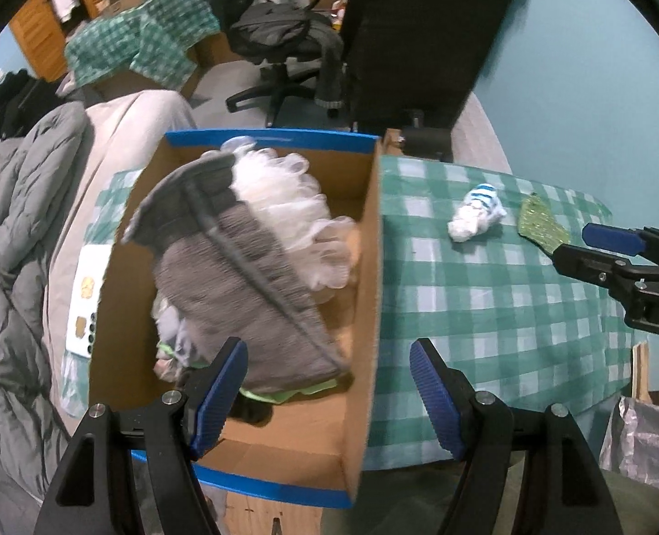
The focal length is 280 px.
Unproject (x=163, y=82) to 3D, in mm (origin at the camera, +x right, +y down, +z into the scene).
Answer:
(-847, -951, 1011)

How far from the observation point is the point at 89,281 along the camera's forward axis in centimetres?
28.8

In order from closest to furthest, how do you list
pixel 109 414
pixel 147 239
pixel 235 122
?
pixel 109 414, pixel 147 239, pixel 235 122

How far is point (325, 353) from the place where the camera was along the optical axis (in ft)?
0.709

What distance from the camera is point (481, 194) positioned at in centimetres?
30.6

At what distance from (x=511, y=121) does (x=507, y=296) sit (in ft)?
2.422

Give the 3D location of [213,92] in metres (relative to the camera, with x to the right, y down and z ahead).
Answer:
(-0.718, -1.093, 1.387)

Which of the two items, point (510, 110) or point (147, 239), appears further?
point (510, 110)

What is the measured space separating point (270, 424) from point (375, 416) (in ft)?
0.364

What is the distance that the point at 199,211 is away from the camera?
0.144m

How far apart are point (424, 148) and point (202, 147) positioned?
42.17 inches

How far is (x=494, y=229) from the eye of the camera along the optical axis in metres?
0.341

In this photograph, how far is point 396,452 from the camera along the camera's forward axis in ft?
0.820

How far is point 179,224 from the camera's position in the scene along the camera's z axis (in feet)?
0.470

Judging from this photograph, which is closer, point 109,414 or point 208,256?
point 109,414

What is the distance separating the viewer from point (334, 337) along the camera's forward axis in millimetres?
289

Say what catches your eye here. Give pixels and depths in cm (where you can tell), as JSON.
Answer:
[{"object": "black cabinet", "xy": [419, 28]}, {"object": "grey knitted sock", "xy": [237, 270], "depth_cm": 16.7}, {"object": "plastic bag", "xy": [638, 439]}, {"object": "white mesh puff", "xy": [292, 198]}, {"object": "office chair", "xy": [283, 47], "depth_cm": 80.7}, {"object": "green glittery cloth", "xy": [540, 222], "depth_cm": 33.7}]

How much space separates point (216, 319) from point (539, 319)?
0.388 meters
